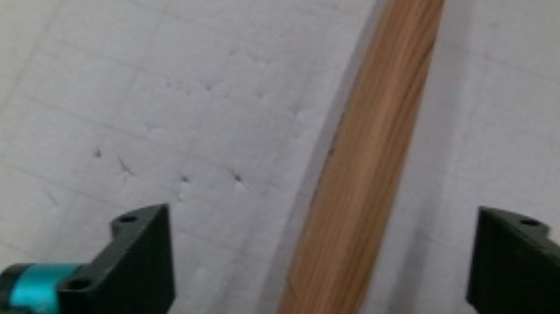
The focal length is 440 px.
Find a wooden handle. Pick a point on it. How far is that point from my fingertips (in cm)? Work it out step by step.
Where the fingertips would meet: pixel (316, 241), depth ~ 11.4 cm
Wooden handle: pixel (353, 202), depth ~ 9.7 cm
Ahead = object depth - fingertip depth = 9.7 - 11.4 = -1.7 cm
Right of the fingertips ~ 0.7 cm
Down from the fingertips ~ -1.0 cm
Distance = sqrt(ahead**2 + right**2 + down**2) = sqrt((-1.7)**2 + 0.7**2 + (-1.0)**2) = 2.1 cm
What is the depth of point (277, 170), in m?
0.121
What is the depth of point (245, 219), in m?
0.118
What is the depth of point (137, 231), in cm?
8.1
